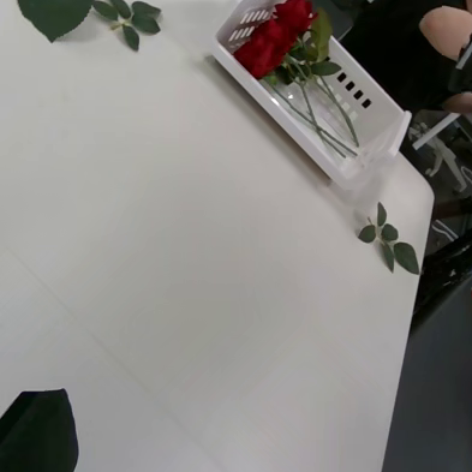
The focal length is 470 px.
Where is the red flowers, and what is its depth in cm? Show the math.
Position in the image: (270, 37)
Endpoints: (263, 22), (291, 48)
Size in pixels = sqrt((291 - 263)**2 + (48 - 22)**2) = 38 px
Actual size ~ 6.9 cm
Depth = focal length * actual size / size in pixels = 470 * 6.9 / 38 = 85.3 cm
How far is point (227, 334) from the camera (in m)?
0.47
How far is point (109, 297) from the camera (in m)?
0.41
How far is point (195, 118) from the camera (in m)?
0.66
